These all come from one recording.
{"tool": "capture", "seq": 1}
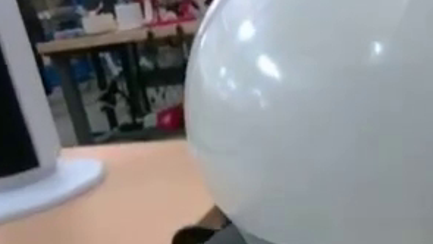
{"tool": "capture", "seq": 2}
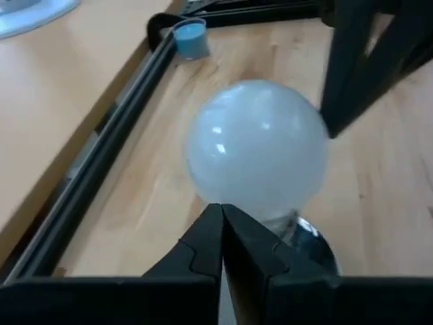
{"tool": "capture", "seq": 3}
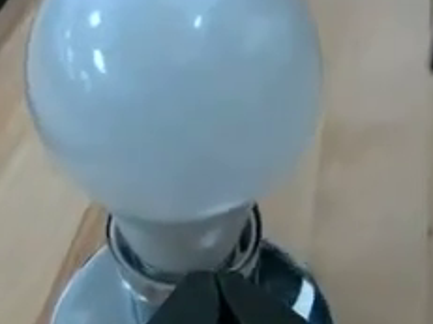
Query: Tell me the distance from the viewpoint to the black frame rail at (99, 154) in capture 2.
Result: Roughly 12.0in from the viewpoint.
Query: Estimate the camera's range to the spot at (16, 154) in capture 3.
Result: About 10.9in.
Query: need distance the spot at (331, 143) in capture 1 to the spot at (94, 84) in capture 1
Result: ~146.2in
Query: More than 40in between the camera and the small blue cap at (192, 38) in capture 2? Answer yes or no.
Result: no
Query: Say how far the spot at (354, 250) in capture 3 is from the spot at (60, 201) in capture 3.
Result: It's about 4.9in.
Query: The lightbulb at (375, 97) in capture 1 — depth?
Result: About 2.1in.
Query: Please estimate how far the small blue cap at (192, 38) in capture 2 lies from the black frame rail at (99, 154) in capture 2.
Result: approx 9.0in
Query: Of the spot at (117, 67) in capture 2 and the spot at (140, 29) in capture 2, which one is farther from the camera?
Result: The spot at (140, 29) in capture 2 is the more distant one.
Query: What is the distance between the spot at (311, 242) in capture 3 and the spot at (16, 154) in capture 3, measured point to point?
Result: I'd say 5.5in.
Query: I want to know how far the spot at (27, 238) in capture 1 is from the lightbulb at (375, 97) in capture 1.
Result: Somewhere around 31.7in.
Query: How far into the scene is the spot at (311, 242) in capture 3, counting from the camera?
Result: About 9.7in.
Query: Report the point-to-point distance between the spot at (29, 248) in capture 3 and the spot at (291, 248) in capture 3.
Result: Just about 4.2in.
